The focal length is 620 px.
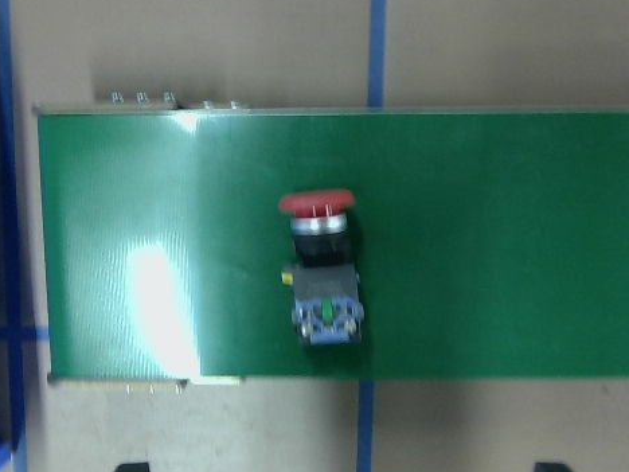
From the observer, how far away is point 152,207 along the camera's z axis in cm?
34.3

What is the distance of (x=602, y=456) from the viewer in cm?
42.9

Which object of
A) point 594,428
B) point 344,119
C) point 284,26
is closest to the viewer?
point 344,119

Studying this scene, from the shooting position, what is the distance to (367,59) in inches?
15.81

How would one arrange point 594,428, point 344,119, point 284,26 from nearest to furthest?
point 344,119, point 284,26, point 594,428

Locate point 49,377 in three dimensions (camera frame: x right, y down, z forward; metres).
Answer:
(-0.153, 0.081, 0.354)

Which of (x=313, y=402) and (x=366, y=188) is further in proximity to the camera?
(x=313, y=402)

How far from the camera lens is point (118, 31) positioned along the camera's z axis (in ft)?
1.31

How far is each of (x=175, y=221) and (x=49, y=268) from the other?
7.7 centimetres

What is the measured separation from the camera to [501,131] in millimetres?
339

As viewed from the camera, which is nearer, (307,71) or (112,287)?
(112,287)

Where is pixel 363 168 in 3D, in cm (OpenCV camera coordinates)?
(2.7, -3.7, 34.1)

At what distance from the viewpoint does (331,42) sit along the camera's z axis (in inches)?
15.77

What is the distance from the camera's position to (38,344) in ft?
1.38

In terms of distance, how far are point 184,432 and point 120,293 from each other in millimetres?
131

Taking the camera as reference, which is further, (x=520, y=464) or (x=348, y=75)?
(x=520, y=464)

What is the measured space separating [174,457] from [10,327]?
0.14 meters

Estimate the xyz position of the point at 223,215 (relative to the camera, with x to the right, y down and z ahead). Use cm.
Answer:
(-5.0, -1.1, 34.4)

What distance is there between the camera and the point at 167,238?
0.34 m

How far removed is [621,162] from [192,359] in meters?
0.26

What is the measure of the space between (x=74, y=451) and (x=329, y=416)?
0.18 m

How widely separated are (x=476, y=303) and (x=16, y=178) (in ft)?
0.99

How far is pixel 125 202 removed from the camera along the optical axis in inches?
13.47
